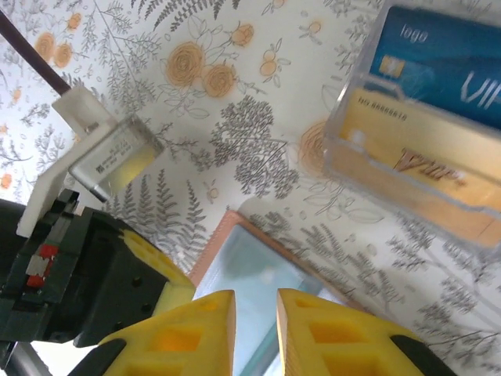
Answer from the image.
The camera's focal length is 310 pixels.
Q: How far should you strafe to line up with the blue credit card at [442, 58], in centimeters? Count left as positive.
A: -8.5
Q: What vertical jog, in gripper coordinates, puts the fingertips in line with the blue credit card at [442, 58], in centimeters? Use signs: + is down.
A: -6.7
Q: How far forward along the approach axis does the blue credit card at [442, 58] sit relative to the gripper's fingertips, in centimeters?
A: 7.8
